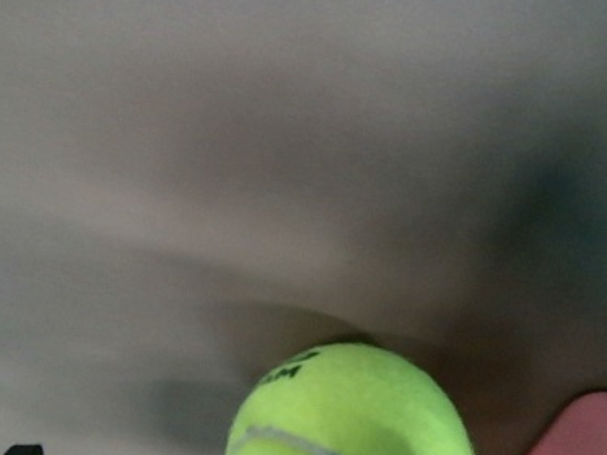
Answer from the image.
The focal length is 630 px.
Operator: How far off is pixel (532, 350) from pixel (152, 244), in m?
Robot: Best guess: 0.120 m.
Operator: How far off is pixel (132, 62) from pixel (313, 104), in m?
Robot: Best guess: 0.044 m.
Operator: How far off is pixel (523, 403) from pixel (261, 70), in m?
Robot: Best guess: 0.137 m.
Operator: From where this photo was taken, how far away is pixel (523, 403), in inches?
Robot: 8.1 in.
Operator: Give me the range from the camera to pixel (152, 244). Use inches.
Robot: It's 6.6 in away.
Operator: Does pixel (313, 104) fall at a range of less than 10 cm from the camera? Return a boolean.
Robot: false
